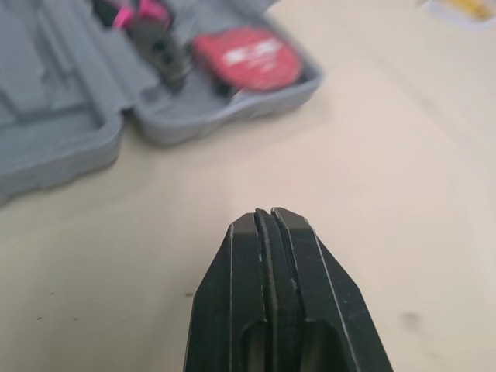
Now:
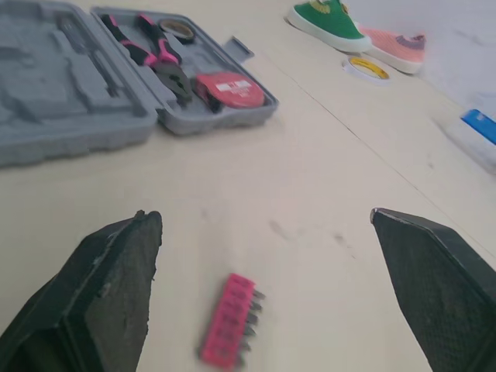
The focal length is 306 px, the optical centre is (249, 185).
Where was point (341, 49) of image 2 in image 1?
out of view
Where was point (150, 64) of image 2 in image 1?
[125, 24]
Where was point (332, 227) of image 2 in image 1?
[404, 295]
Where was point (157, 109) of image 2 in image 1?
[124, 111]
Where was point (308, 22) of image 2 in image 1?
out of view
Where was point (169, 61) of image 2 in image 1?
[151, 18]
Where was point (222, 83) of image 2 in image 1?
[232, 50]
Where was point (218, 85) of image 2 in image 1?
[226, 55]
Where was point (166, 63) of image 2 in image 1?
[147, 22]
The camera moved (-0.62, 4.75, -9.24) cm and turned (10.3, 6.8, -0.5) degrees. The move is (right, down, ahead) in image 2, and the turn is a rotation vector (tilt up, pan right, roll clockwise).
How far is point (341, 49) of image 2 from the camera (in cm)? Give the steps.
In image 1: out of view, so can't triangulate
Estimated depth ≈ 58.1 cm
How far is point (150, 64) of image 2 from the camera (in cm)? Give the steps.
In image 1: (125, 24)
Lens distortion: small
With the camera's turn undone = (125, 24) rotated by (-10.3, -6.8, 0.5) degrees = (93, 81)
Shift in x = 93 - 150 = -57 px
Pixels from centre = 93 - 249 = -156 px
Depth = (focal length · move right - pixels from centre · move ahead) / shift = (306 · (-0.62) - (-156) · (-9.24)) / (-57) = (-189.72 - 1441.44) / (-57) = -1631.16 / (-57) = 28.6 cm
